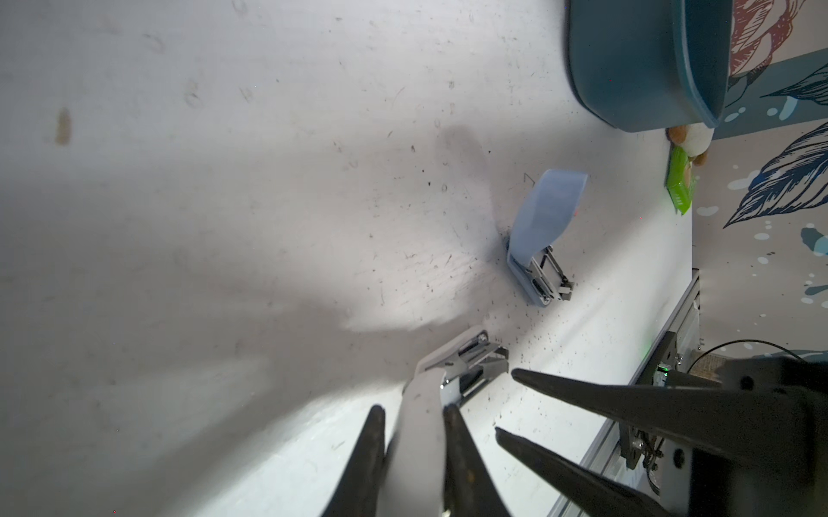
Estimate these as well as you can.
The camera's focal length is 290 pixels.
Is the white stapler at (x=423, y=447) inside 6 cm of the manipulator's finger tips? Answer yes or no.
yes
